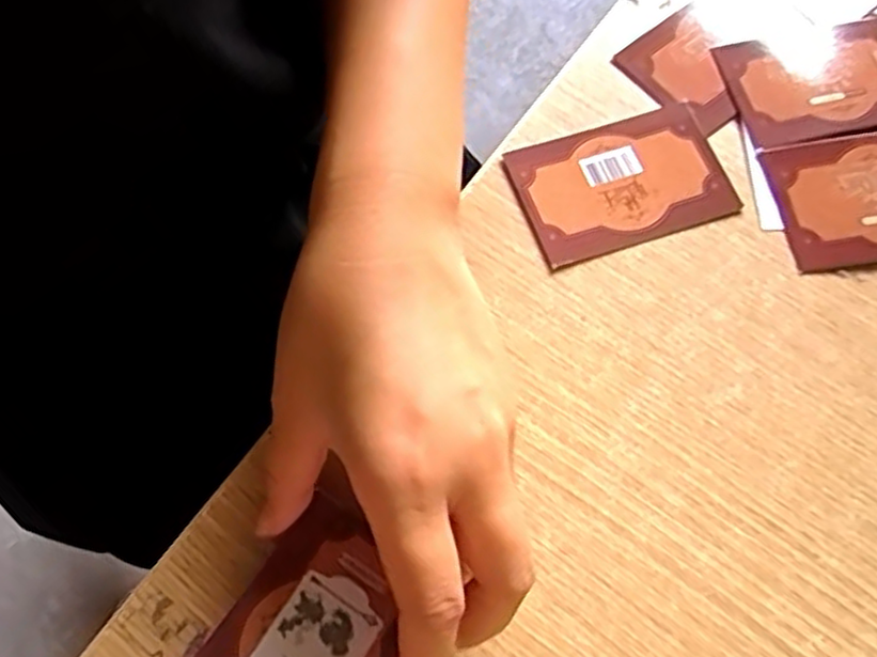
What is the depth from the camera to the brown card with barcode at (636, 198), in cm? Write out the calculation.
Opposite edges: (524, 215), (716, 156)
Physical size parallel to the image plane: about 8.1 cm
Apparent size = sqrt((716 - 524)^2 + (215 - 156)^2) = 201 px
Focal length: about 750 px
Distance = focal length * physical size / apparent size = 750 * 8.1 / 201 = 30.2 cm
